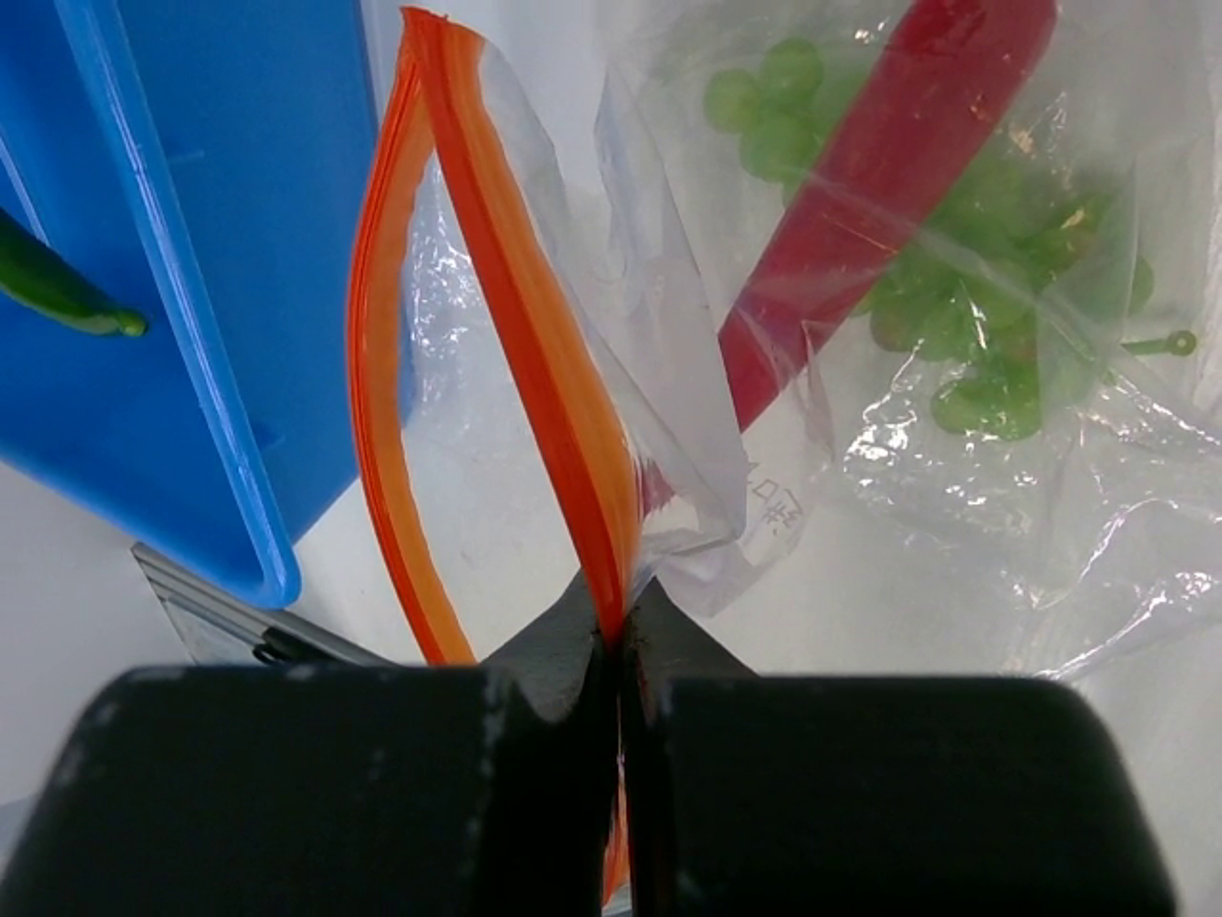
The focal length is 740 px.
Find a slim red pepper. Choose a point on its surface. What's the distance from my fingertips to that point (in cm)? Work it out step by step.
Where the fingertips would meet: at (616, 534), depth ≈ 14.9 cm
Slim red pepper: at (957, 62), depth ≈ 21.6 cm
Ahead = object depth − fingertip depth = 21.6 − 14.9 = 6.7 cm
Right of the fingertips ≈ 10.0 cm
Down from the fingertips ≈ -13.2 cm
Distance = √(ahead² + right² + down²) = √(6.7² + 10.0² + (-13.2)²) = 17.9 cm
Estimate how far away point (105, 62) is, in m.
0.196
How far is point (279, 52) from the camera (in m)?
0.261
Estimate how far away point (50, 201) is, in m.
0.466
